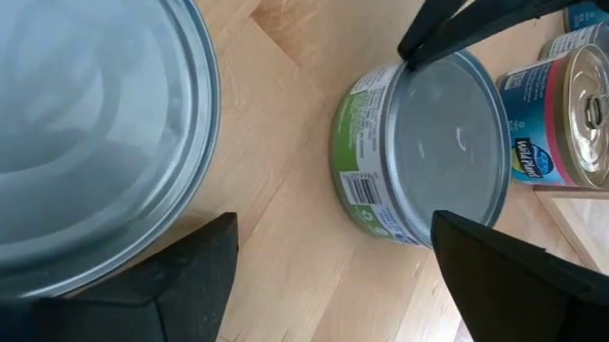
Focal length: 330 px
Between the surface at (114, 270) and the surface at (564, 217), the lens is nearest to the surface at (114, 270).
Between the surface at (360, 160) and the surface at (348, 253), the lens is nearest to the surface at (360, 160).
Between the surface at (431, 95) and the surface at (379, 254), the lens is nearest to the surface at (431, 95).
